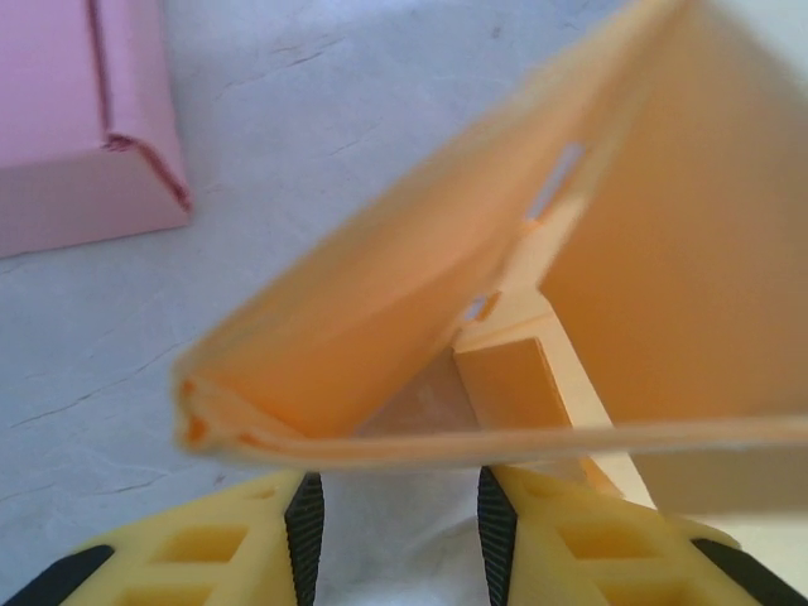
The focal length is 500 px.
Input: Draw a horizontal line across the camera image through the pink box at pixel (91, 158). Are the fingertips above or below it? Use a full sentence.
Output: The fingertips appear below the pink box at pixel (91, 158) in the camera image.
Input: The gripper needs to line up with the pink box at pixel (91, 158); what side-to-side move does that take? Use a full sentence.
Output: To line the gripper up with the pink box at pixel (91, 158), it needs to move 52 millimetres to the left.
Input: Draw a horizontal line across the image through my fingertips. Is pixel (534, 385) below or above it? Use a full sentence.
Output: Pixel (534, 385) appears above the fingertips in the image.
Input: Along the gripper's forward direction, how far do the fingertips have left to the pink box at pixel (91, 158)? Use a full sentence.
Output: Depth-wise, along the approach, the pink box at pixel (91, 158) lies in front of the fingers by 17 millimetres.
